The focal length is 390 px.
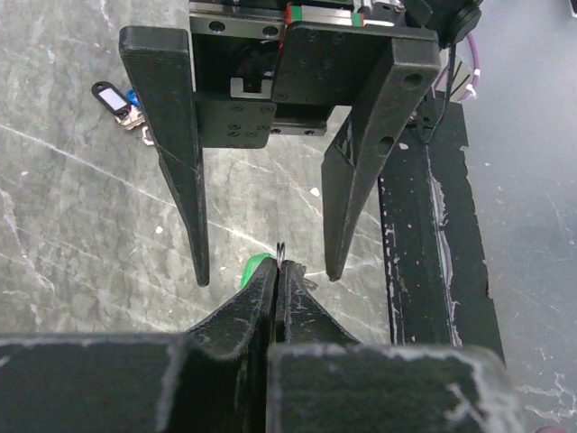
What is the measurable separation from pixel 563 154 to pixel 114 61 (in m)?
0.57

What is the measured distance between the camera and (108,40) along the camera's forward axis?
43.0cm

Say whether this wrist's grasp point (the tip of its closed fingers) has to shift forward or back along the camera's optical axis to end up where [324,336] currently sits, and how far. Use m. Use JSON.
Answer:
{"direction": "back", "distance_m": 0.073}

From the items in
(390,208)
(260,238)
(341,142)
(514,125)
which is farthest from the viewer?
(514,125)

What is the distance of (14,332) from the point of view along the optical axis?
30.8 centimetres

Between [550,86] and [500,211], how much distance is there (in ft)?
0.83

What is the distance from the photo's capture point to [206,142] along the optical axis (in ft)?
0.71

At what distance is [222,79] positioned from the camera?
0.18 m

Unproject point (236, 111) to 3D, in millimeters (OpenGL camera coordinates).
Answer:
(-25, 51, -189)

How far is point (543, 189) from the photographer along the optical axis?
18.85 inches

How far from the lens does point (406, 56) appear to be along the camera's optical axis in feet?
0.47

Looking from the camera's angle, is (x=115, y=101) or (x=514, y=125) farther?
(x=514, y=125)

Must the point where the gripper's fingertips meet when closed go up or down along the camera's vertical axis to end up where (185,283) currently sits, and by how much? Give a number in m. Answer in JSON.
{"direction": "down", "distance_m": 0.042}

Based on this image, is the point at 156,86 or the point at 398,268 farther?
the point at 398,268

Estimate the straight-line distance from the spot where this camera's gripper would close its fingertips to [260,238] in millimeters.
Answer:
232

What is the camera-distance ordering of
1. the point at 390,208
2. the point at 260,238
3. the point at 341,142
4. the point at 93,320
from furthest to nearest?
the point at 390,208, the point at 260,238, the point at 93,320, the point at 341,142

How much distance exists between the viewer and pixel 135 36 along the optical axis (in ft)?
0.41

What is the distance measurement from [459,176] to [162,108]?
1.303ft

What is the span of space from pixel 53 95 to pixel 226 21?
1.088 feet

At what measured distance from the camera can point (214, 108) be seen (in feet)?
0.61

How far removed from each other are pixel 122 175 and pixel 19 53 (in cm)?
17.4

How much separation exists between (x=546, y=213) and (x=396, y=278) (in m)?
0.23

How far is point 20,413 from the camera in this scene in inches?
1.20

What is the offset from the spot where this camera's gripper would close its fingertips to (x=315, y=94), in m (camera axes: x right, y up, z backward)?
(0.015, 0.073, -0.026)

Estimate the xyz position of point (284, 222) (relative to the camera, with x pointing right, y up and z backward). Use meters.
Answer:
(-0.004, -0.006, -0.392)

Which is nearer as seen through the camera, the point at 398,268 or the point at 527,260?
the point at 398,268

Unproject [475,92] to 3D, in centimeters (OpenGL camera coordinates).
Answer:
(25.1, 16.6, -51.5)
